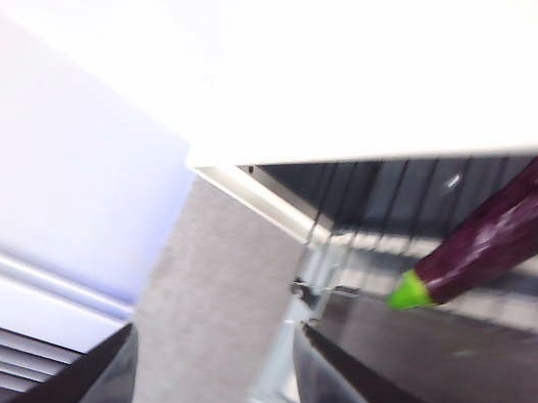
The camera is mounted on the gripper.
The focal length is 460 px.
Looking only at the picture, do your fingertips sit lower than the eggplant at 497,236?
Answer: yes
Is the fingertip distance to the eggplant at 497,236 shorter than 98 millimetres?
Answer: no
